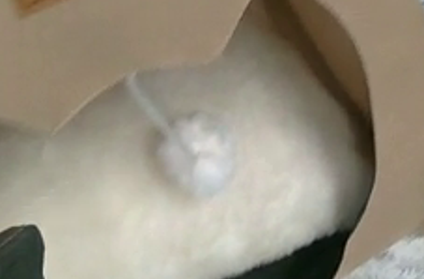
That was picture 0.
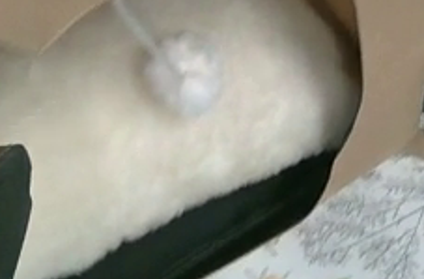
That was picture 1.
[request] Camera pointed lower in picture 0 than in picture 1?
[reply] no
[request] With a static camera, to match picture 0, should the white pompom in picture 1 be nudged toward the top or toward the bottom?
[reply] toward the bottom
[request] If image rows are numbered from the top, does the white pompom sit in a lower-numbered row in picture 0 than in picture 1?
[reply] no
